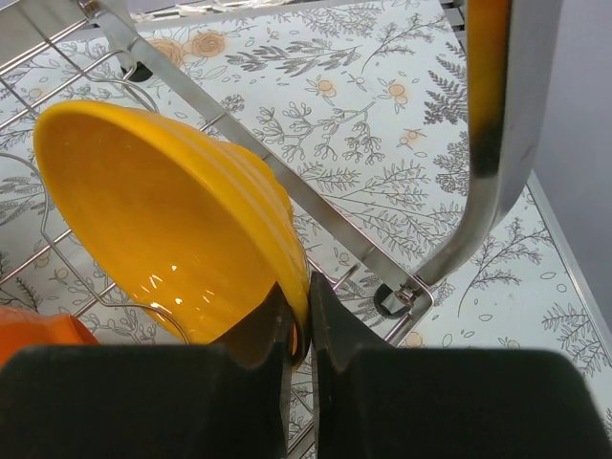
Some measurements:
The picture puts the spot at pixel (393, 35) at a depth of 324mm.
The spot at pixel (522, 223) has a depth from the camera of 266mm.
The actual distance between the spot at pixel (393, 35) and the spot at pixel (522, 223) is close to 191mm.
Between the spot at pixel (143, 95) and the spot at pixel (13, 257), the more distant from the lens is the spot at pixel (143, 95).
The scene depth at the spot at pixel (75, 60) is 296mm.
The spot at pixel (13, 257) and the spot at pixel (143, 95) sit about 146mm from each other.
